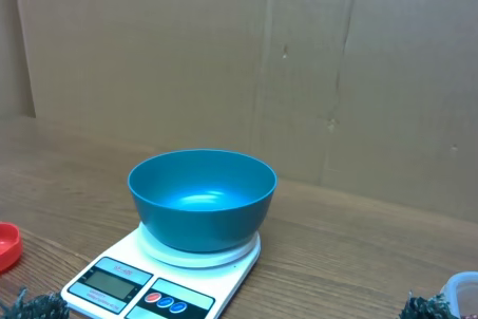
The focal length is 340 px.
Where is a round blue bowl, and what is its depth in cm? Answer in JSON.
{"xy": [202, 189], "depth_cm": 46.9}
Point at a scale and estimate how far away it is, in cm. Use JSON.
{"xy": [155, 289], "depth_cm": 33.8}
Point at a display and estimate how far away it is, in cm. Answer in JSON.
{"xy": [103, 281], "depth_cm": 34.6}
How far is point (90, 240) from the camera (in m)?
0.441
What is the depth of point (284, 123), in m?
0.634
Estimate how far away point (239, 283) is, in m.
0.357
